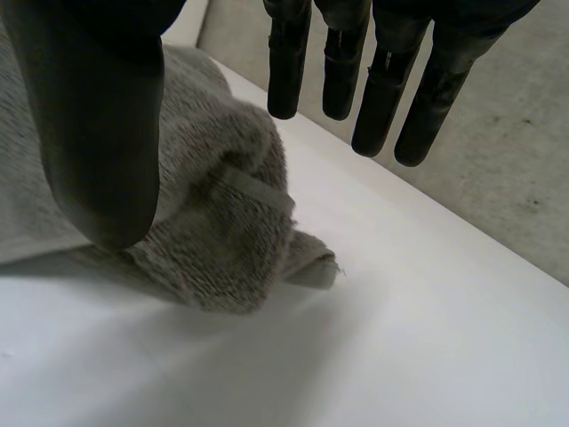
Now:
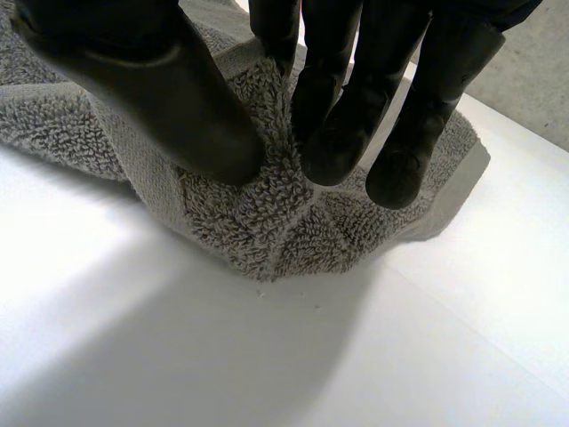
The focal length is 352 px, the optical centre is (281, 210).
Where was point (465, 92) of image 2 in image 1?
[534, 265]
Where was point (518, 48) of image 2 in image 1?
out of view
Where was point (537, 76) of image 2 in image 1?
out of view
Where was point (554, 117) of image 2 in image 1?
out of view
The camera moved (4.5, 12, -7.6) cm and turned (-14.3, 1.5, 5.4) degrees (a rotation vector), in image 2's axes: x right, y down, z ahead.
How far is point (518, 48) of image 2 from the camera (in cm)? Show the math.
In image 1: out of view, so can't triangulate
Depth ≈ 54.1 cm
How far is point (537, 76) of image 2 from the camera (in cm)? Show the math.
In image 1: out of view, so can't triangulate
Depth ≈ 54.2 cm
